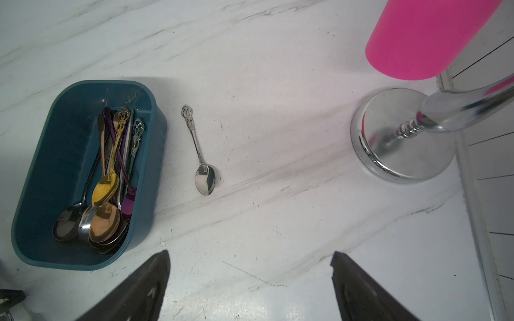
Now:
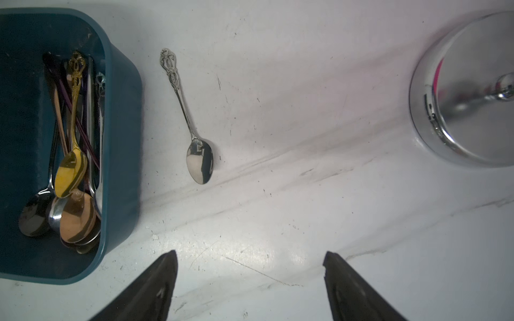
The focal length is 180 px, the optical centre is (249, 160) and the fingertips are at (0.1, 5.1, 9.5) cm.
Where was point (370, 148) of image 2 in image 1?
[329, 171]
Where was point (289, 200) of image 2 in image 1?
[272, 210]
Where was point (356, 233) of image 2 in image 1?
[326, 237]
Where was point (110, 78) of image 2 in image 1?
[153, 121]
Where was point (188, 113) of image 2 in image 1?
[198, 146]
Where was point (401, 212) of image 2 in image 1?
[358, 219]
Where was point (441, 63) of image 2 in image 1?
[364, 116]
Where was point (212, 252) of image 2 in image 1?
[210, 256]
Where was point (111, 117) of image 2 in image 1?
[148, 148]
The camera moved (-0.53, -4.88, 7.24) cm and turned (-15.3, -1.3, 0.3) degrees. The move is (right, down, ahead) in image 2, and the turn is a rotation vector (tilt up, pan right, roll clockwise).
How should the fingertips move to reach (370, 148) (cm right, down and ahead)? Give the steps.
Same point in image 1: (329, 171)
Lens distortion: small
Corrected for the turn = (329, 171) rotated by (15.3, 1.3, -0.3) degrees = (336, 122)
Disparity in x = 336 - 370 = -34 px
Pixels from centre = 336 - 249 = 87 px
Depth = (focal length * move right - pixels from centre * move ahead) / disparity = (180 * (-0.53) - 87 * 7.24) / (-34) = (-95.4 - 629.88) / (-34) = -725.28 / (-34) = 21.3 cm
Right of the camera = (x - centre x) * depth / focal length = (370 - 249) * 21.3 / 180 = 14.3 cm
Down from the camera = (y - centre y) * depth / focal length = (148 - 160) * 21.3 / 180 = -1.4 cm
From the fingertips = (right, down, depth) - fingertips = (14.3, -1.4, 21.3) - (0.1, 5.1, 9.5) = (14.2, -6.5, 11.8) cm
Between the fingers? no
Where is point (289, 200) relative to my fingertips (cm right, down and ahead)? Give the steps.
Same point in image 1: (272, 210)
Lens distortion: small
Corrected for the turn = (272, 210) rotated by (15.3, 1.3, -0.3) degrees = (275, 161)
Disparity in y = 161 - 200 = -39 px
Pixels from centre = 161 - 160 = 1 px
Depth = (focal length * move down - pixels from centre * move ahead) / disparity = (180 * (-4.88) - 1 * 7.24) / (-39) = (-878.4 - 7.24) / (-39) = -885.64 / (-39) = 22.7 cm
Right of the camera ≈ 5.0 cm
Down from the camera ≈ 4.7 cm
From the fingertips = (right, down, depth) - fingertips = (5.0, 4.7, 22.7) - (0.1, 5.1, 9.5) = (4.9, -0.4, 13.2) cm
Between the fingers? no
